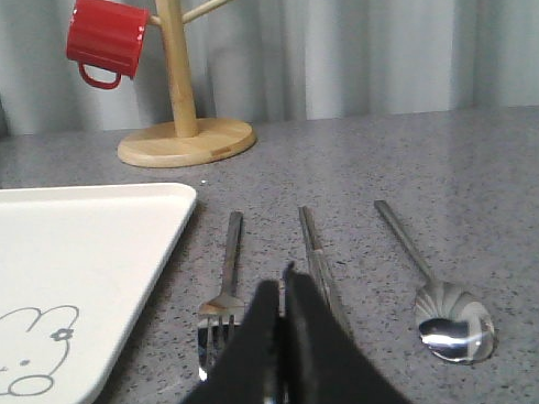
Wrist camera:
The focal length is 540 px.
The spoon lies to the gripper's right.
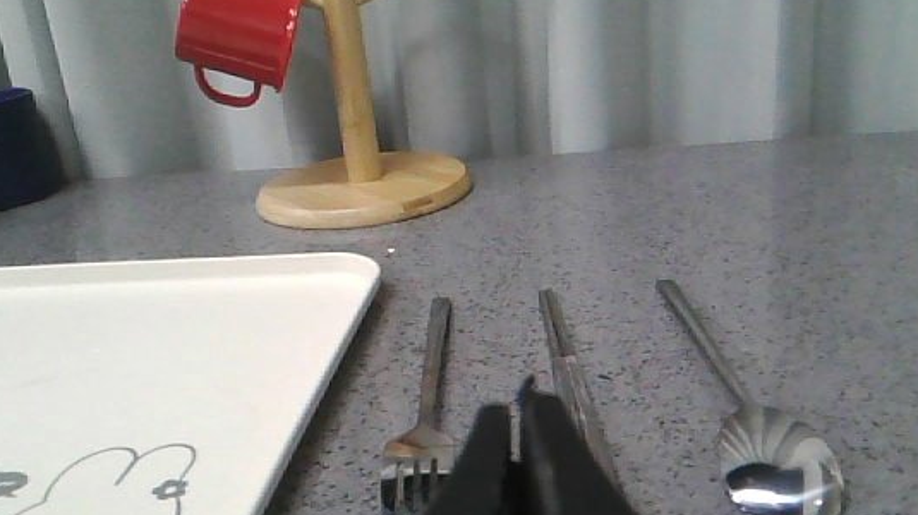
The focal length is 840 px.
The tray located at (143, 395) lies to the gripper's left.
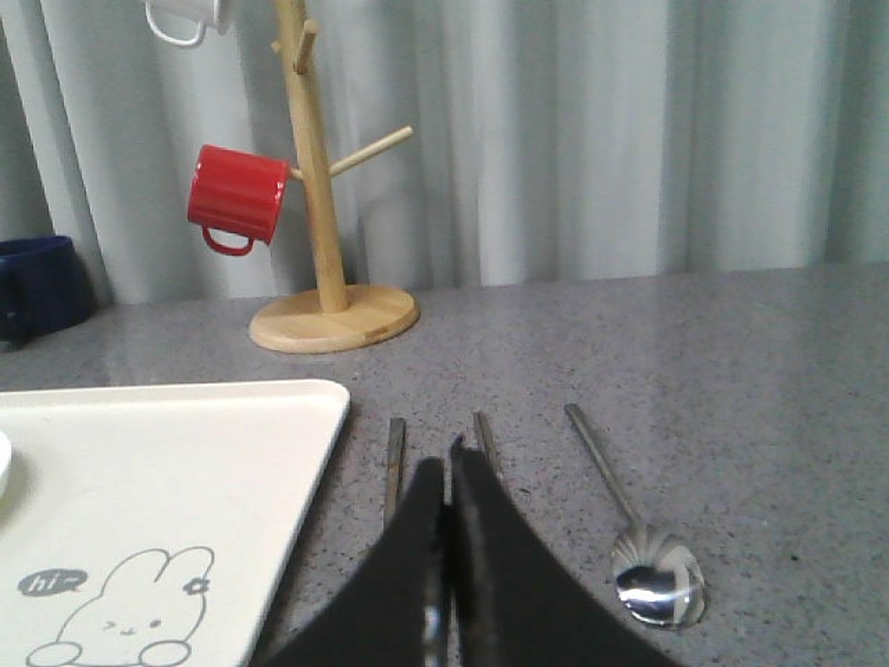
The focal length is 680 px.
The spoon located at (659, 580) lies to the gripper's right.
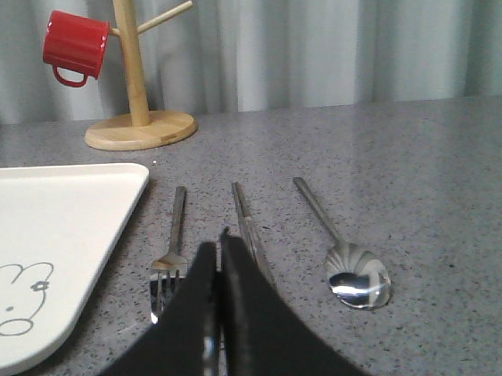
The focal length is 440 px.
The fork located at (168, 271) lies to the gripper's left.
